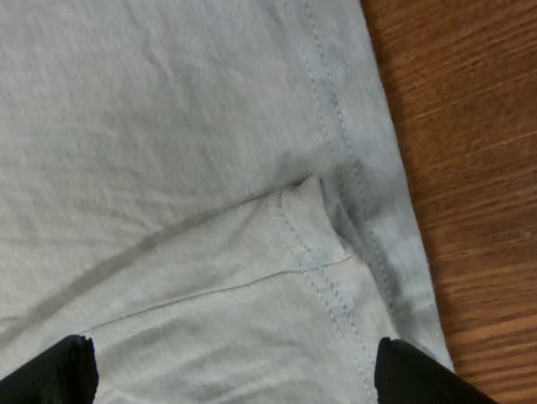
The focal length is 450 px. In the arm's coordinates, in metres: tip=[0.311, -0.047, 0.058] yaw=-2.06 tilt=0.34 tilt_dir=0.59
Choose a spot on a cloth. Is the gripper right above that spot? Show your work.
Cloth: at (76, 104)
Spot straight below the gripper: (295, 242)
Error right in the image ≈ -0.088 m
Error up in the image ≈ 0.047 m
Image right, in the arm's axes = (cos(yaw), sin(yaw)) = (cos(-2.06), sin(-2.06)) = (-0.470, -0.883)
Image up, in the arm's axes = (-sin(yaw), cos(yaw)) = (0.883, -0.470)
Move = error right × image right + error up × image up = -0.088 × (-0.470, -0.883) + 0.047 × (0.883, -0.470) = (0.083, 0.056) m
Target = tip + move = (0.311, -0.047) + (0.083, 0.056) = (0.394, 0.009) m
Distance to move = √(0.083² + 0.056²) = 0.100 m
Lined up (within 0.02 m)? 0.100 ≥ 0.02, so no
